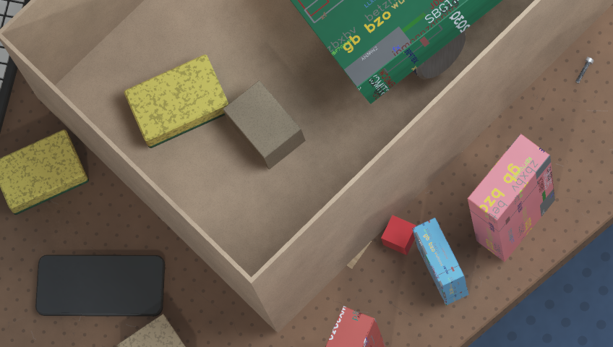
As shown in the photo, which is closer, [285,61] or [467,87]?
[467,87]

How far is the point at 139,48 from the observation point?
10.511ft

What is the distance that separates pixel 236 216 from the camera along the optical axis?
123.28 inches

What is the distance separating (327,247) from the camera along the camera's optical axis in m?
3.00

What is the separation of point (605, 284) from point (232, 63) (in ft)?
2.83

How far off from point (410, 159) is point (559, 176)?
20.5 cm

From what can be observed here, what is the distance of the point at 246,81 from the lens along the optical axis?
317.7cm

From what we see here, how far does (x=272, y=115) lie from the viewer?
3113 millimetres

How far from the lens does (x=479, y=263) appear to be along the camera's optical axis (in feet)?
10.12

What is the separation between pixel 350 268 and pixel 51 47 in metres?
0.42

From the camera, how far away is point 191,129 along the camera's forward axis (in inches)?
124.59

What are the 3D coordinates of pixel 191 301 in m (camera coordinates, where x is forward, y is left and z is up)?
(3.112, 0.128, -0.144)

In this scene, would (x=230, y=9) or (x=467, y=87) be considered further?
(x=230, y=9)

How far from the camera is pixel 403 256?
309.8 centimetres

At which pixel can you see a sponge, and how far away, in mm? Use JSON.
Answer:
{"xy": [40, 172], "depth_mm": 3146}

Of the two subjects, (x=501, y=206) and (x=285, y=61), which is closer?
(x=501, y=206)

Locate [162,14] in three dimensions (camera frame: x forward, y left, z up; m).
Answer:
(3.213, 0.167, 0.183)

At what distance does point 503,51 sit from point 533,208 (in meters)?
0.18
